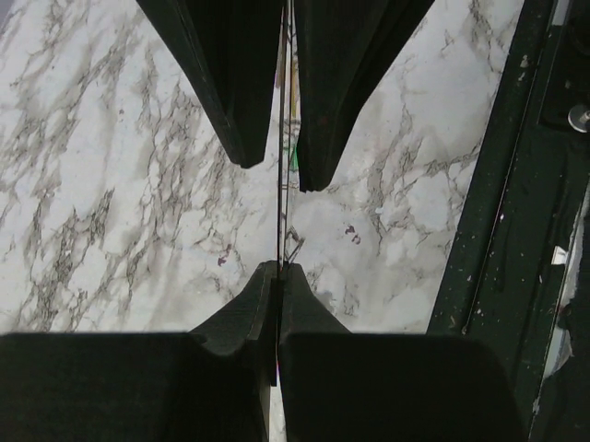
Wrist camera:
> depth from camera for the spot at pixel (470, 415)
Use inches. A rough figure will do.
Its depth is about 1 in.
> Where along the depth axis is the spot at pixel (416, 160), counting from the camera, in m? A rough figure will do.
Close to 0.35 m.
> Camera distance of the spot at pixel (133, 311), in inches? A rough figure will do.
Around 15 in.
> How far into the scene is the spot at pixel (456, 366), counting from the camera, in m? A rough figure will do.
Roughly 0.03 m from the viewpoint.
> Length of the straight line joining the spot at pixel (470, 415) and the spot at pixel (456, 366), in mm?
Looks like 4 mm.
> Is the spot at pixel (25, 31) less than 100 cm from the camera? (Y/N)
Y
